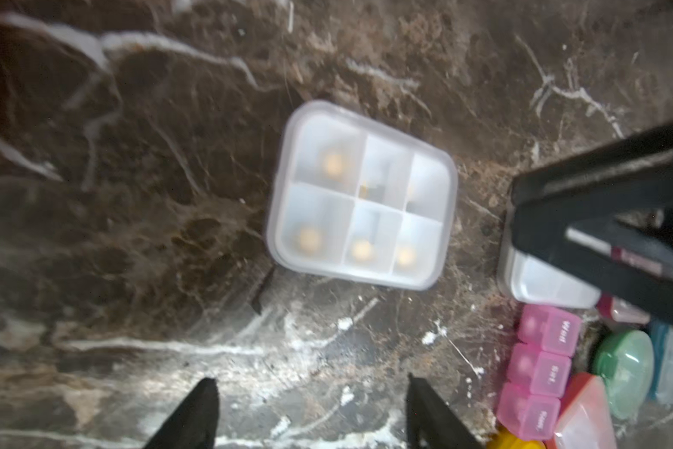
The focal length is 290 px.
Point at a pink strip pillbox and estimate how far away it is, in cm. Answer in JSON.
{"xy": [540, 371], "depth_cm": 19.7}
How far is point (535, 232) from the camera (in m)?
0.098
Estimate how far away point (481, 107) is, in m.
0.186
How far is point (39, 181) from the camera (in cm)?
10.5
